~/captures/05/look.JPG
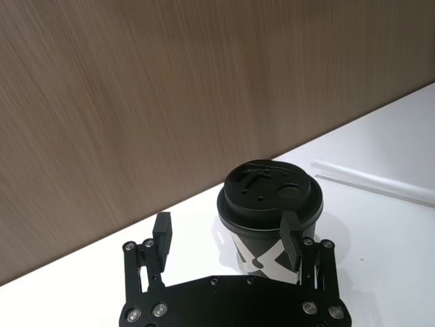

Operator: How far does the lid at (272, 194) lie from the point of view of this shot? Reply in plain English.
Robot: The camera sees the lid at (272, 194) at a depth of 200 mm.
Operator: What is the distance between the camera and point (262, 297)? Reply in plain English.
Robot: The scene depth at point (262, 297) is 98 mm.
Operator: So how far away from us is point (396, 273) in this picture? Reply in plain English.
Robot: Point (396, 273) sits 256 mm from the camera.
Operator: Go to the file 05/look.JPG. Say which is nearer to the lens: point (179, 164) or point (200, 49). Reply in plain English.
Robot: From the camera's viewpoint, the closer of point (179, 164) and point (200, 49) is point (200, 49).
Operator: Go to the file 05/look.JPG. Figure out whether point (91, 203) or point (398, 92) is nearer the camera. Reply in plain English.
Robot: Between point (398, 92) and point (91, 203), the one closer to the camera is point (91, 203).
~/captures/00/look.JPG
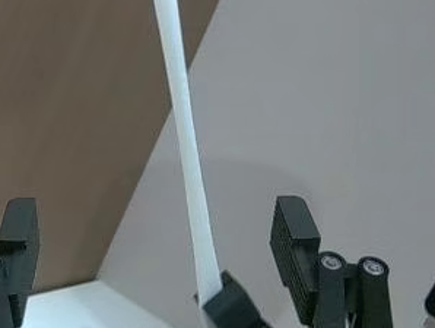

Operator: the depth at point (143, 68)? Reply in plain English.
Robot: The distance from the camera to point (143, 68) is 613 mm.
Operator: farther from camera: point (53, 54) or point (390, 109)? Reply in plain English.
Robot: Out of point (53, 54) and point (390, 109), the one further from the camera is point (390, 109).
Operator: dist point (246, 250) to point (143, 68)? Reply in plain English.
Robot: The vector from point (246, 250) to point (143, 68) has a length of 252 mm.
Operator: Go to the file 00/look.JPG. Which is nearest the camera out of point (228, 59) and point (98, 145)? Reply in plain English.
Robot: Looking at point (228, 59) and point (98, 145), what sits nearer the lens is point (98, 145).
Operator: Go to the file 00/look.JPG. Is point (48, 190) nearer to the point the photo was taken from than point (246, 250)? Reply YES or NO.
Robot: YES
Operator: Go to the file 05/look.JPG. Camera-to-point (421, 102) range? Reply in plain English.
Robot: Point (421, 102) is at a depth of 527 mm.
